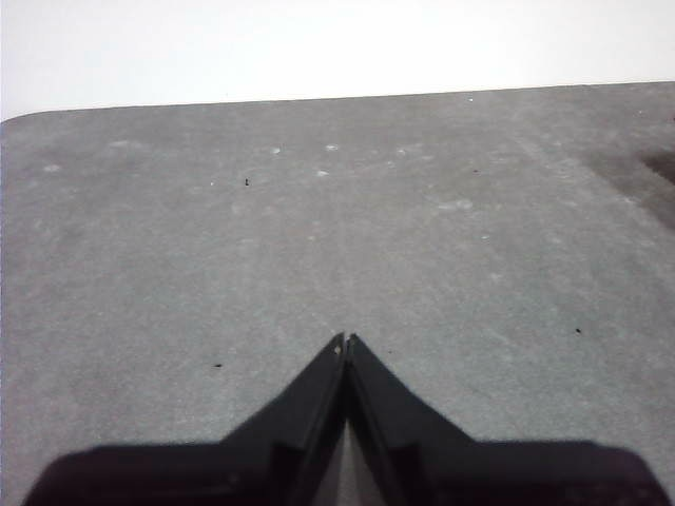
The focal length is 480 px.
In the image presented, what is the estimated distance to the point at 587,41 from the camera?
70.9 centimetres

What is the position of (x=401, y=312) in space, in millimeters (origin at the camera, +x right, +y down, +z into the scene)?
(36, 39, 312)

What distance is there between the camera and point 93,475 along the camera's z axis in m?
0.053

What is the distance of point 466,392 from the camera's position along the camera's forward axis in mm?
258

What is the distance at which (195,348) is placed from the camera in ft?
0.943

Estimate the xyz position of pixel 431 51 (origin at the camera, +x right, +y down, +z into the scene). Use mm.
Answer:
(124, -292, 692)

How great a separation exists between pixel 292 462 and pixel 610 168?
1.719ft

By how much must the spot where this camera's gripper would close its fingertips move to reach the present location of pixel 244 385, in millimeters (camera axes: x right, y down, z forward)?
(-56, 46, 131)

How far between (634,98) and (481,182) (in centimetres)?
38.4

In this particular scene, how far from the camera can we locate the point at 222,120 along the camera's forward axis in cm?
63.4

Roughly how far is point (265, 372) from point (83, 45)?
58.4 cm

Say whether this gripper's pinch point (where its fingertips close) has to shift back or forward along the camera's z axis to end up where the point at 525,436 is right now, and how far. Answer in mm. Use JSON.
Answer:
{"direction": "forward", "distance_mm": 103}

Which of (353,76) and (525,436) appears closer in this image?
(525,436)

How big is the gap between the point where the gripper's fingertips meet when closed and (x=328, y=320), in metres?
0.175

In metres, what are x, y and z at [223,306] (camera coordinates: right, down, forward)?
(-0.082, 0.035, 0.321)

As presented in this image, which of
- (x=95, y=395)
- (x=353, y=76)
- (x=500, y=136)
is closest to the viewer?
(x=95, y=395)

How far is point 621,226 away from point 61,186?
0.516 meters

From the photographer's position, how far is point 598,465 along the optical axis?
5.4 cm

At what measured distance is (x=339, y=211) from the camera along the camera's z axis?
0.428 m

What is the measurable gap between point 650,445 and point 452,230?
0.210 m

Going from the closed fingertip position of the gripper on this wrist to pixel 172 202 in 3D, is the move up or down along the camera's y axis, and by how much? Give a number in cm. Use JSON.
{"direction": "up", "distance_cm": 7.4}

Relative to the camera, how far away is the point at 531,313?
0.311 m

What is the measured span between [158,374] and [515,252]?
264 mm

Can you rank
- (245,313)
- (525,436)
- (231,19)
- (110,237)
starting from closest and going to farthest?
(525,436) < (245,313) < (110,237) < (231,19)

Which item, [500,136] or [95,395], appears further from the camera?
[500,136]

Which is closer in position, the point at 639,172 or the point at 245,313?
the point at 245,313

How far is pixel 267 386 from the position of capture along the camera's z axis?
10.34 inches
